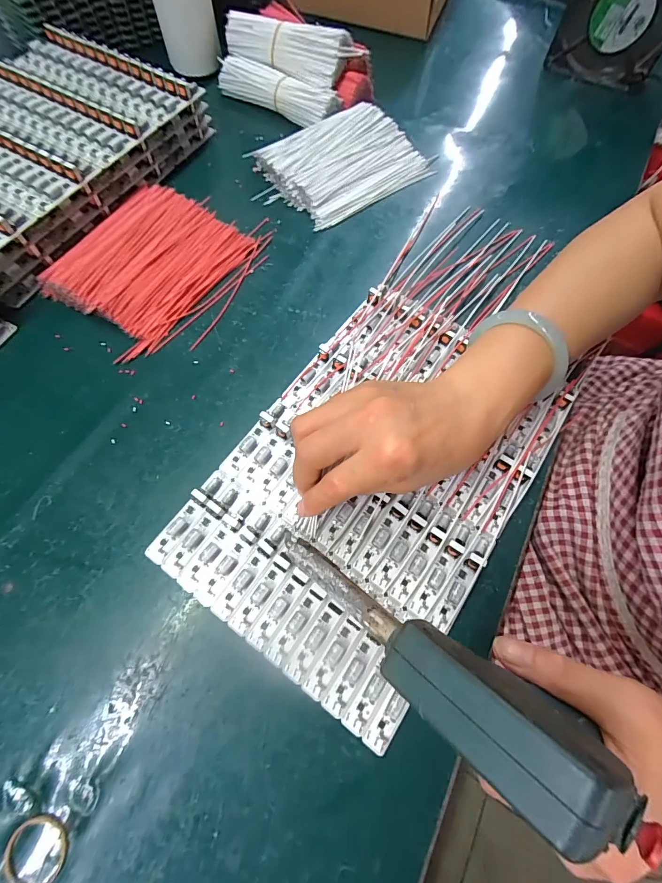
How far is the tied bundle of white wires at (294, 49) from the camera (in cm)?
42.1
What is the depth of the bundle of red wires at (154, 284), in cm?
34.2
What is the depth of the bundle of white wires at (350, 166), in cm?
40.0
